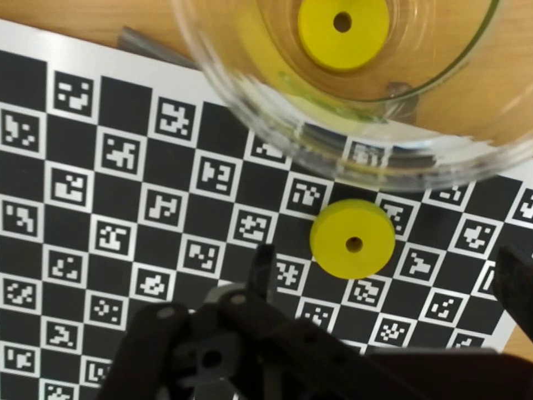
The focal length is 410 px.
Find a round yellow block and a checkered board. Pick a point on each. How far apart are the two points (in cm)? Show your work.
Round yellow block: pixel (351, 238), depth ≈ 18.1 cm
Checkered board: pixel (124, 193), depth ≈ 17.6 cm
Gap in the image plane ≈ 10.1 cm
Depth gap = 18.1 - 17.6 = 0.5 cm
Distance = √(gap in the image plane² + depth gap²) = √(10.1² + 0.5²) = 10.1 cm
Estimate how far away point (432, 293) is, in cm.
19.6
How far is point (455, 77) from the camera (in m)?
0.18
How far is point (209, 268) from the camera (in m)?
0.19
